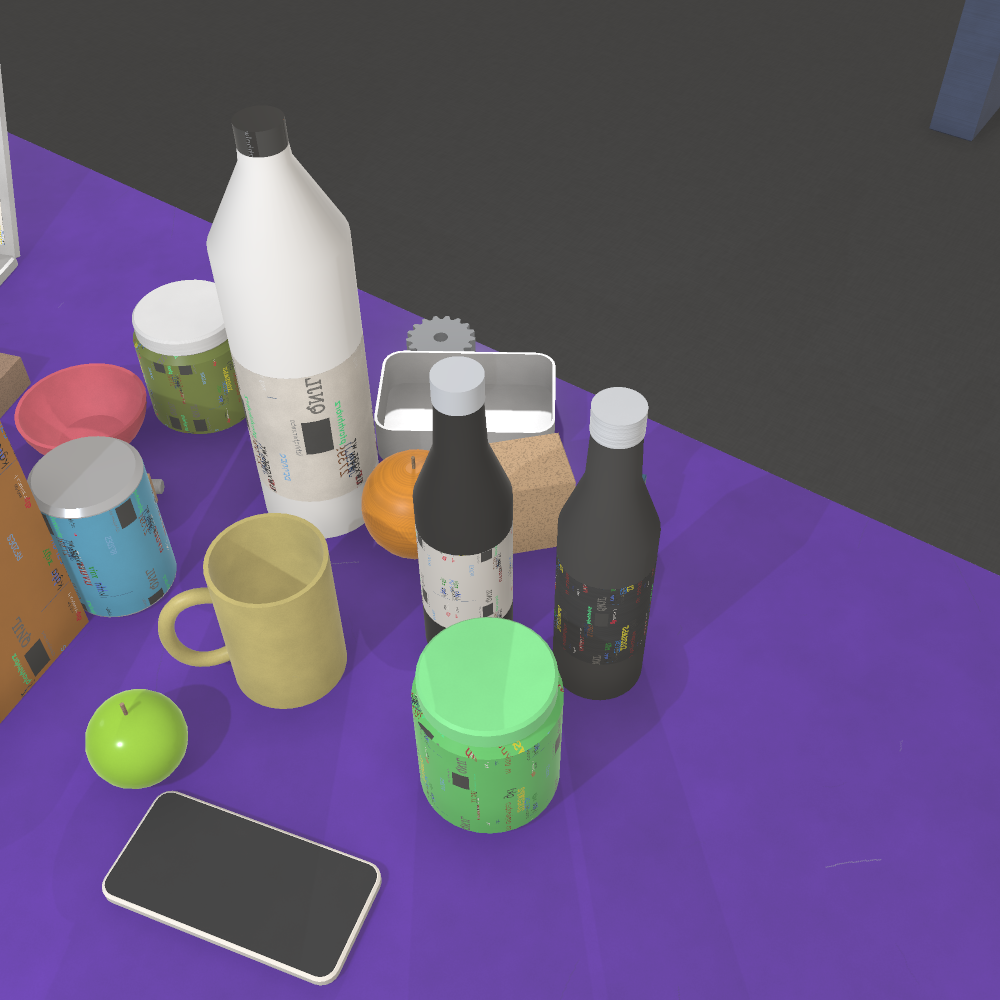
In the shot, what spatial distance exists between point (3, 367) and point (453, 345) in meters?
0.367

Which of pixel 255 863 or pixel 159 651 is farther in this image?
pixel 159 651

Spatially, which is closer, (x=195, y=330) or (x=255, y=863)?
(x=255, y=863)

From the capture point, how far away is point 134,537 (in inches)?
29.94

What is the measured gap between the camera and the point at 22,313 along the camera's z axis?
3.416ft

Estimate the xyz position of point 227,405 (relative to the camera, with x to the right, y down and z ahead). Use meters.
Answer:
(-0.215, -0.074, 0.913)

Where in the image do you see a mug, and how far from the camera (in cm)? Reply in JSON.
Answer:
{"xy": [274, 636], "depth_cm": 69.6}

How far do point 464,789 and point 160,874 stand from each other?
0.604 feet

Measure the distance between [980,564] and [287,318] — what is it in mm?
1246

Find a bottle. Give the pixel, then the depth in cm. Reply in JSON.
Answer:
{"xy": [462, 506], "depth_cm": 66.6}

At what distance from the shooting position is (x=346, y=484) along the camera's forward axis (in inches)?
32.40

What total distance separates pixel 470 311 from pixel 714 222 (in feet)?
1.758

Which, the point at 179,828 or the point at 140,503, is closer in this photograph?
the point at 179,828

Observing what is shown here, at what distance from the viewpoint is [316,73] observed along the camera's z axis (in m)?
2.645

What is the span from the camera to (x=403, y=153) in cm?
240.4

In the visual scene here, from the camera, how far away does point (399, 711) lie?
0.751 m

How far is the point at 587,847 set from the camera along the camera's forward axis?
0.685 metres

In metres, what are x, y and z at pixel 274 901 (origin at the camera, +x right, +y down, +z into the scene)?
(-0.128, 0.227, 0.656)

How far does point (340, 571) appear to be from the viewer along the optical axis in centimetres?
83.2
